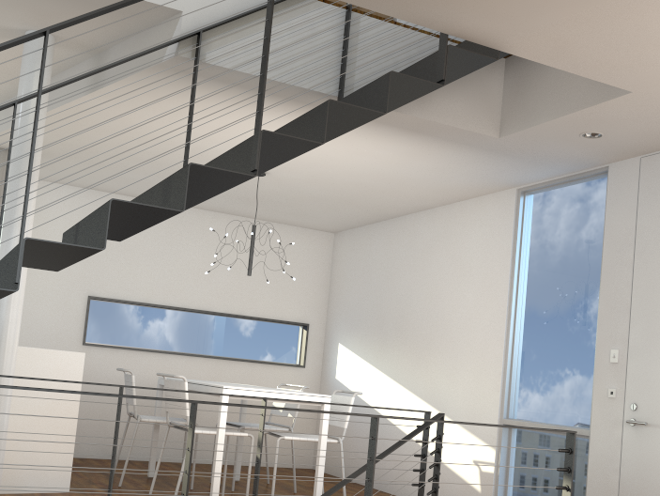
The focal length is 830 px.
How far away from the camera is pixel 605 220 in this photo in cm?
484

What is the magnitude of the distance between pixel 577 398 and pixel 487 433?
30.2 inches

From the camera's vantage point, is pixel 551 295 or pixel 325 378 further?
pixel 325 378

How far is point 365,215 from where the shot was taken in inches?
273

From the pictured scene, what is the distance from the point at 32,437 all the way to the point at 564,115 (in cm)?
340

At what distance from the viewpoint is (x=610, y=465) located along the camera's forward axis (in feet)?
14.6

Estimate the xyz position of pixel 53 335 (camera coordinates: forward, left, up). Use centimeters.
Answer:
(660, 223, -71)

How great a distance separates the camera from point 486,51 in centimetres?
353

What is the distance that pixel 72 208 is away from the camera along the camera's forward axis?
6786mm

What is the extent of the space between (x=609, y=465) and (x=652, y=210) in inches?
54.3

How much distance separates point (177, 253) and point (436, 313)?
236 cm

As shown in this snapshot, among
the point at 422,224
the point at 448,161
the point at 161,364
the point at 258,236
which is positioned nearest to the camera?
the point at 448,161

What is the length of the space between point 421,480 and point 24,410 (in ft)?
7.54

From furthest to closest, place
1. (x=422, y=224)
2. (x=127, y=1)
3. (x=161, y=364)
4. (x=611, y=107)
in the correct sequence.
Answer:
(x=161, y=364)
(x=422, y=224)
(x=611, y=107)
(x=127, y=1)

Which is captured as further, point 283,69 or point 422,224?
point 422,224

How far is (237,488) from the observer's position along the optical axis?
572cm

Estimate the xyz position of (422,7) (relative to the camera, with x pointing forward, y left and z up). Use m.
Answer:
(3.13, -0.33, 0.87)

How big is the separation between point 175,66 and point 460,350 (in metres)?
3.02

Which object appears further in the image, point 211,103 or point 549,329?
point 549,329

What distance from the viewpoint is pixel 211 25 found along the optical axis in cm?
383

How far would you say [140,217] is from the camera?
9.67 feet

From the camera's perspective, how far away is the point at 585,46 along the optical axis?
334cm

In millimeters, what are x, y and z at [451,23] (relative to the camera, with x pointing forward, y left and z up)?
(3236, -455, 844)
